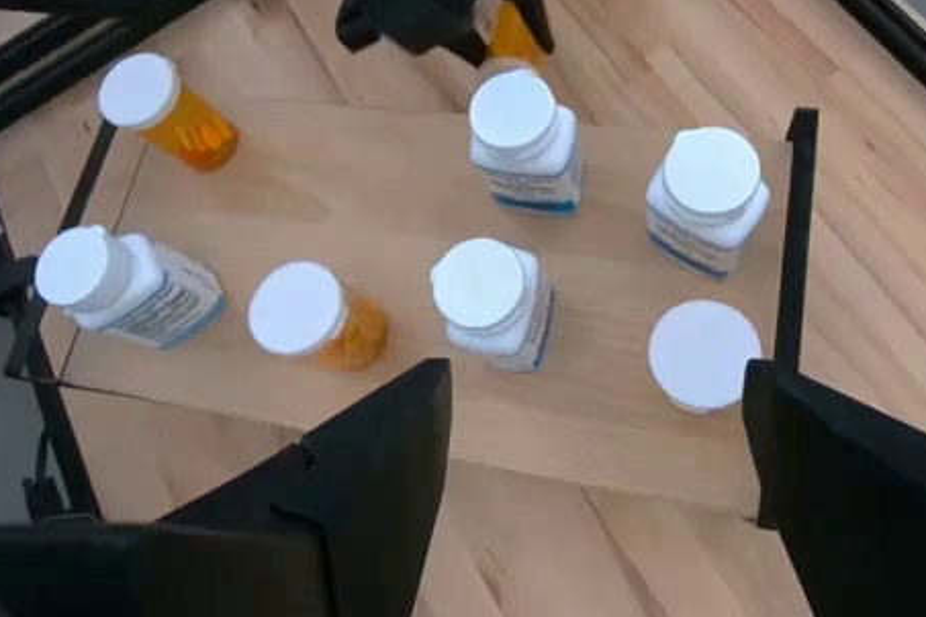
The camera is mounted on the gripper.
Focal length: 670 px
Q1. If the image is split into two equal columns numbered 0 and 1 from the right, which holds the white cap near 704,344, column 1 or column 0?
A1. column 0

Q2. Would a coin placed midway between the white-capped bottle near 135,293 and the white cap near 704,344 be on the right of the white cap near 704,344 in the photo?
A2. no

Q3. With the camera's leftward direction counted as positive, is the sideways correction the gripper needs to line up with the white-capped bottle near 135,293 positive or negative?
A3. positive

